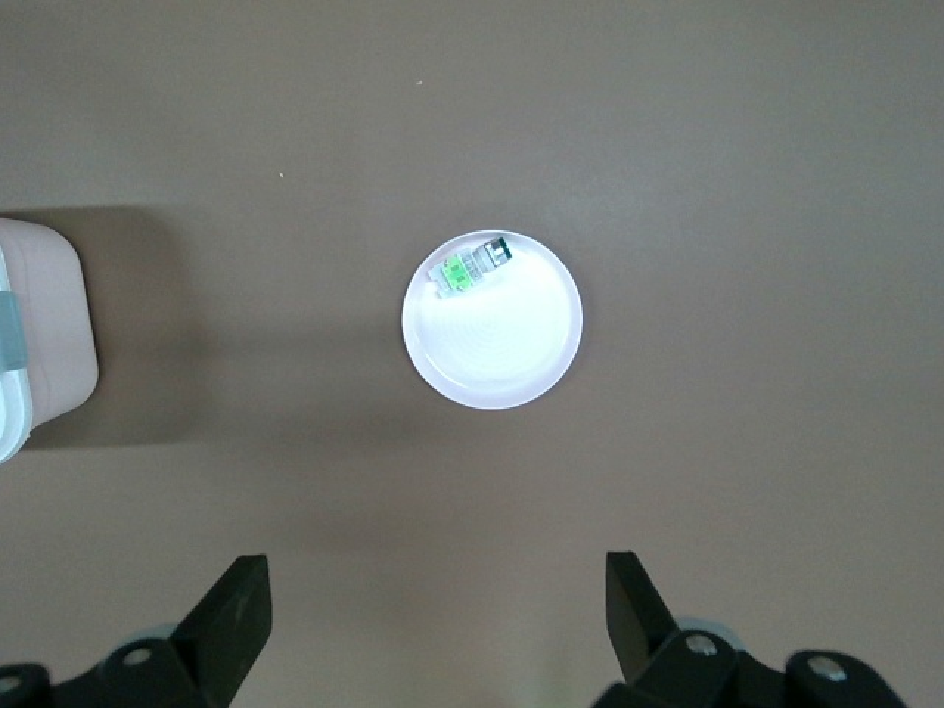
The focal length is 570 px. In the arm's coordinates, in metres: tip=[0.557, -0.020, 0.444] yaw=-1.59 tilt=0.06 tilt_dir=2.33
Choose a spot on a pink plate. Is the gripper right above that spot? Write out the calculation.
Pink plate: pixel (502, 354)
Going straight down, the gripper lands at: (478, 346)
Error right in the image ≈ 0.025 m
Error up in the image ≈ -0.010 m
Image right, in the arm's axes = (cos(yaw), sin(yaw)) = (cos(-1.59), sin(-1.59)) = (-0.019, -1.000)
Image up, in the arm's axes = (-sin(yaw), cos(yaw)) = (1.000, -0.019)
Move = error right * image right + error up * image up = 0.025 * (-0.019, -1.000) + (-0.010) * (1.000, -0.019) = (-0.010, -0.025) m
Target = tip + move = (0.557, -0.020) + (-0.010, -0.025) = (0.547, -0.045) m
Length of the move = sqrt((-0.010)^2 + (-0.025)^2) = 0.027 m
Lined up (within 0.02 m)? 0.027 >= 0.02, so no
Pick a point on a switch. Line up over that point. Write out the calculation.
Switch: pixel (472, 266)
Going straight down, the gripper lands at: (478, 346)
Error right in the image ≈ -0.004 m
Error up in the image ≈ 0.084 m
Image right, in the arm's axes = (cos(yaw), sin(yaw)) = (cos(-1.59), sin(-1.59)) = (-0.019, -1.000)
Image up, in the arm's axes = (-sin(yaw), cos(yaw)) = (1.000, -0.019)
Move = error right * image right + error up * image up = -0.004 * (-0.019, -1.000) + 0.084 * (1.000, -0.019) = (0.084, 0.002) m
Target = tip + move = (0.557, -0.020) + (0.084, 0.002) = (0.641, -0.018) m
Length of the move = sqrt(0.084^2 + 0.002^2) = 0.084 m
Lined up already (within 0.02 m)? 0.084 >= 0.02, so no
